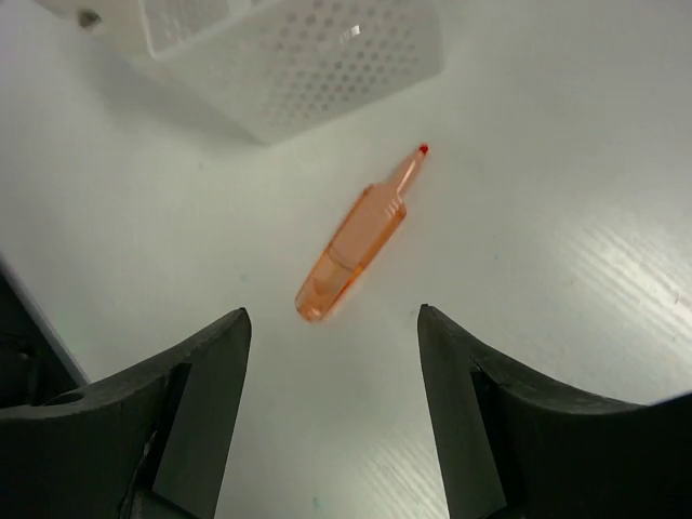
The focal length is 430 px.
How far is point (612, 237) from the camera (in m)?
0.211
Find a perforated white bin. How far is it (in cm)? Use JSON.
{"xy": [292, 54], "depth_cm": 19.0}
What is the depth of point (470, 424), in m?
0.087
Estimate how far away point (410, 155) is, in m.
0.247
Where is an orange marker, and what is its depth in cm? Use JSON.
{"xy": [357, 240], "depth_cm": 24.1}
